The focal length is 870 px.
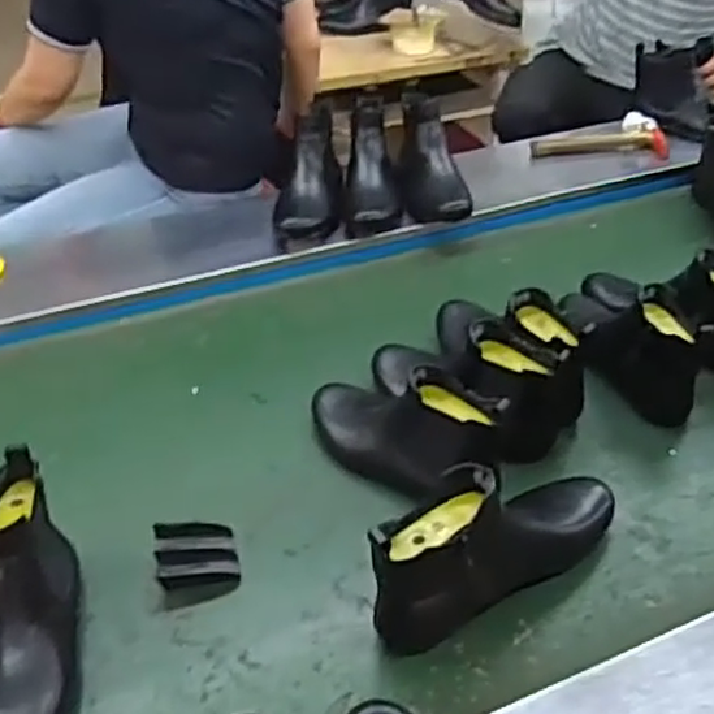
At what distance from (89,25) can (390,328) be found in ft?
2.228

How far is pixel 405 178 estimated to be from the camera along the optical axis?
1382mm

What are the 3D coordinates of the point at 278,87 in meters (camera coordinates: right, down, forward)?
(-0.136, -0.474, 1.531)

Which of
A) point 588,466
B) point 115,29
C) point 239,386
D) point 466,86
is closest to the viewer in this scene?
point 588,466

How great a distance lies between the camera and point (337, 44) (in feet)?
7.264

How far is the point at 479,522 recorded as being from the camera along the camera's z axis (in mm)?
712

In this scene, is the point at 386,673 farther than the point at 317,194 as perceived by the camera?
No

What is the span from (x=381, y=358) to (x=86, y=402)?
0.367 metres

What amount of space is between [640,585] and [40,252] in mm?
994

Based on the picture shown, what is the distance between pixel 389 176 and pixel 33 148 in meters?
0.685

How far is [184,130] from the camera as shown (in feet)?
4.646

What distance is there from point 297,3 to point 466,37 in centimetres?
96.4

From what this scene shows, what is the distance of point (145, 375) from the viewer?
3.660ft

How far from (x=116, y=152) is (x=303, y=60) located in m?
0.399

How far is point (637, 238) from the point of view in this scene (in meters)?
1.367

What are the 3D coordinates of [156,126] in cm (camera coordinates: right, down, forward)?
(-32.0, -37.0, 140.9)

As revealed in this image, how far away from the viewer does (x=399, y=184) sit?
138.3cm

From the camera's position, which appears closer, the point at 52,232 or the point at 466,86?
the point at 52,232

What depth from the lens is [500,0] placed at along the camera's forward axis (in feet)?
6.754

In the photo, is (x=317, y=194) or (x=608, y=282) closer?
(x=608, y=282)

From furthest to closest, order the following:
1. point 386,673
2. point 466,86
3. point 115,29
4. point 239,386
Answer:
point 466,86
point 115,29
point 239,386
point 386,673

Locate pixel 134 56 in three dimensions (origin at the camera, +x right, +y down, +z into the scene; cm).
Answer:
(-34.0, -46.2, 135.0)

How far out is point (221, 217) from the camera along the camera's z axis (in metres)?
1.476
